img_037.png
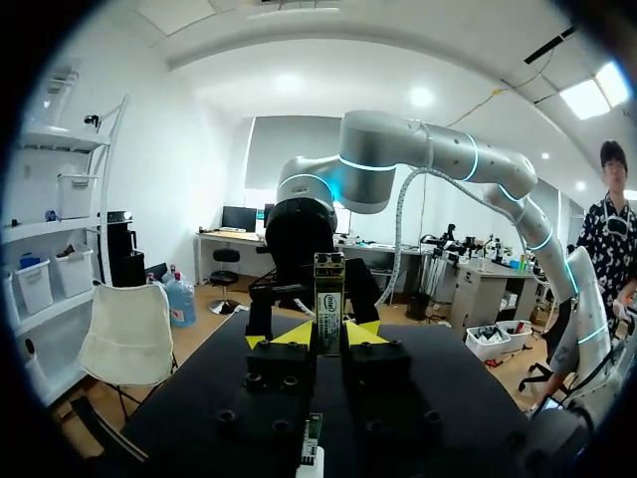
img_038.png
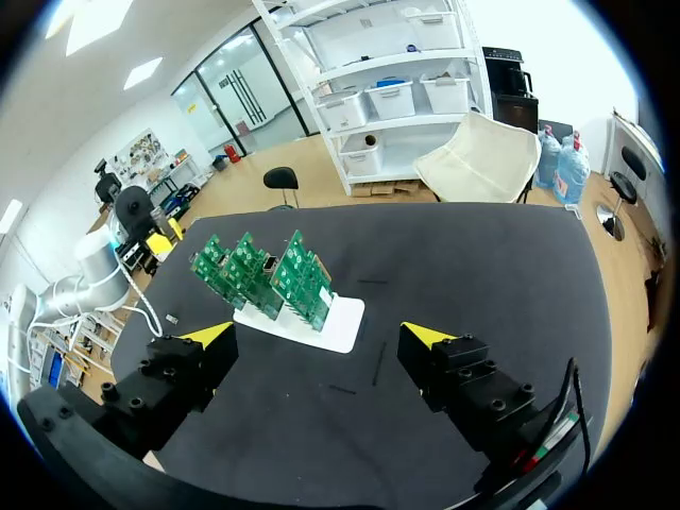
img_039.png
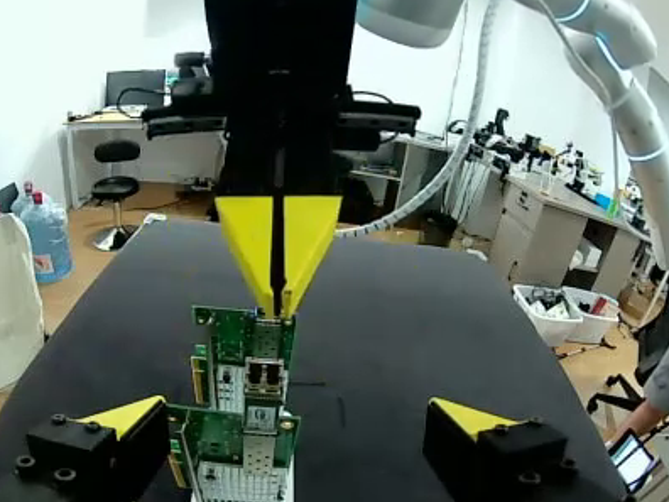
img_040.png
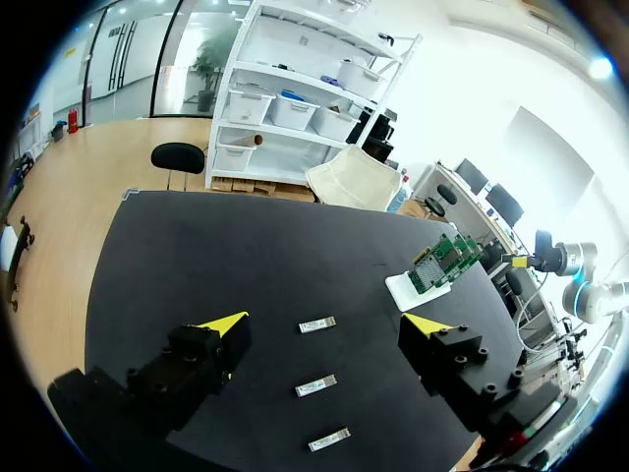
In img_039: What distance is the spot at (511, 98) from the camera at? around 2.64m
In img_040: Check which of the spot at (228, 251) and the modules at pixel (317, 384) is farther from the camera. the spot at (228, 251)
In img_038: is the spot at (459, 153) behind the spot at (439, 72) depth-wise no
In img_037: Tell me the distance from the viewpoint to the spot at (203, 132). around 2.13m
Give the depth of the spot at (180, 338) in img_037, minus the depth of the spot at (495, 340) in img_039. 0.85m
